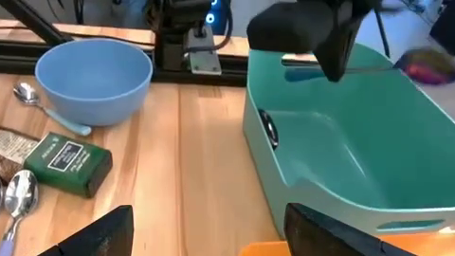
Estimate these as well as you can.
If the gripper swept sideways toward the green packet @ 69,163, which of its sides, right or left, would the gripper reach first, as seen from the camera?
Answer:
right
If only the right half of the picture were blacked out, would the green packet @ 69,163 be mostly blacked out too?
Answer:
no
